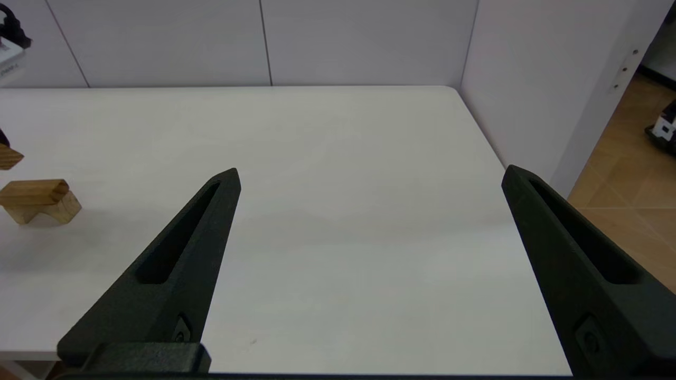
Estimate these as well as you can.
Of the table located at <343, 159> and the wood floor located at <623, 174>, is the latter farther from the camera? Yes
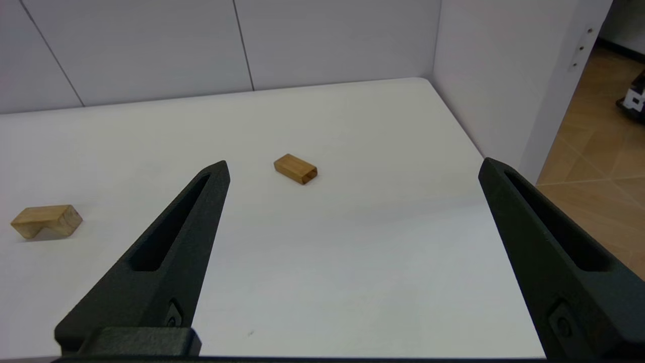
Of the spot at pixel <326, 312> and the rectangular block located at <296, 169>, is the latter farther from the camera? Yes
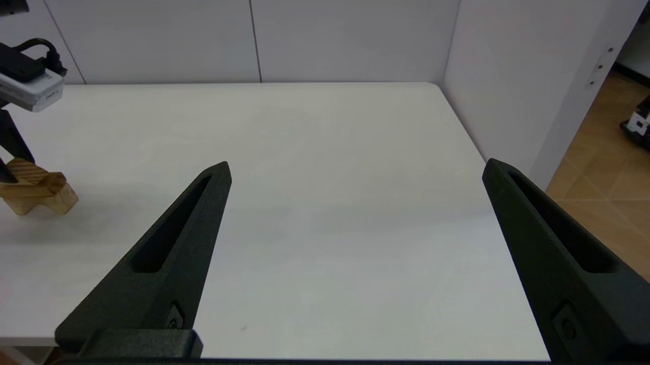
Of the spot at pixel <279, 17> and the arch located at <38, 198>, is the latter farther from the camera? No
